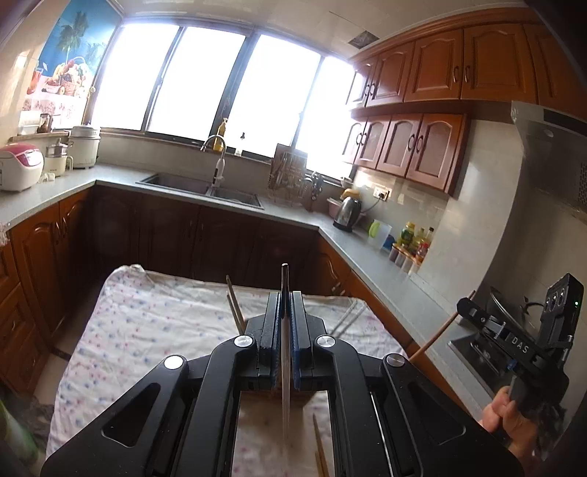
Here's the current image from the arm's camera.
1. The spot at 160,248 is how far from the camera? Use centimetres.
122.3 cm
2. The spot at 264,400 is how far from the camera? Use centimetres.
32.2 cm
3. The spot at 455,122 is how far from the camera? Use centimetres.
73.7 cm
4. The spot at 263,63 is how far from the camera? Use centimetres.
152.6 cm
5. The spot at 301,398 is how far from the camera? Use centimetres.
32.0 cm
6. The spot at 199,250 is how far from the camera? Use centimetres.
128.9 cm
